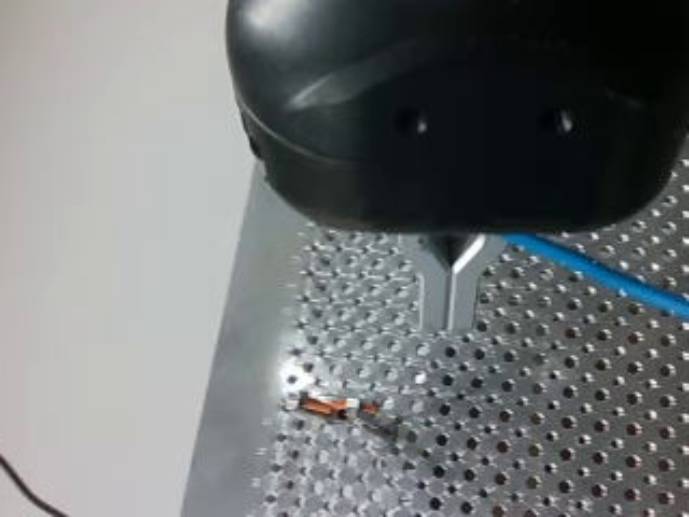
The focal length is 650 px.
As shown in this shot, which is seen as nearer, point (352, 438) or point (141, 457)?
point (352, 438)

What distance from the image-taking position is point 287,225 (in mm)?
508

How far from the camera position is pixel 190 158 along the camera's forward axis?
1.842ft

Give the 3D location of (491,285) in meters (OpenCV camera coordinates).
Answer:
(0.104, 0.019, 0.455)

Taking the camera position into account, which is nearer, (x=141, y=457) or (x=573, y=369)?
(x=573, y=369)

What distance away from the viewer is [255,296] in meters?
0.49

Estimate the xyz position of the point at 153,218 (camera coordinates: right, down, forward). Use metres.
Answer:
(-0.153, -0.032, 0.545)

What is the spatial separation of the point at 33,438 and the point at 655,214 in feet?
1.58

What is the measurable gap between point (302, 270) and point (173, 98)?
0.693ft

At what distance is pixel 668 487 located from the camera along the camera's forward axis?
0.39 m

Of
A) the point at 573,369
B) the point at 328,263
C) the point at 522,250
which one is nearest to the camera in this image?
the point at 573,369

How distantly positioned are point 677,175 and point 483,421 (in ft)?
0.73

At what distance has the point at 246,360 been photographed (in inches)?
18.87

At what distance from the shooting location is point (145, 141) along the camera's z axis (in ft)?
1.88

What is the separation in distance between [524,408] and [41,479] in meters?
0.35

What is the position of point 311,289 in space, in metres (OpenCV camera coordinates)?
(-0.024, 0.023, 0.485)

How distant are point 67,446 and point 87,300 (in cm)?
11.1

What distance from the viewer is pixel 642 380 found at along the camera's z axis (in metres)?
0.41

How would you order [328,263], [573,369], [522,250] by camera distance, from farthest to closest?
[328,263], [522,250], [573,369]

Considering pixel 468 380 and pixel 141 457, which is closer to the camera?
pixel 468 380

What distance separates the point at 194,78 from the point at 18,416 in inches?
12.22

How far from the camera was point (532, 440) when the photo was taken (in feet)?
1.36

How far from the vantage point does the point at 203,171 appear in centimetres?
55.5
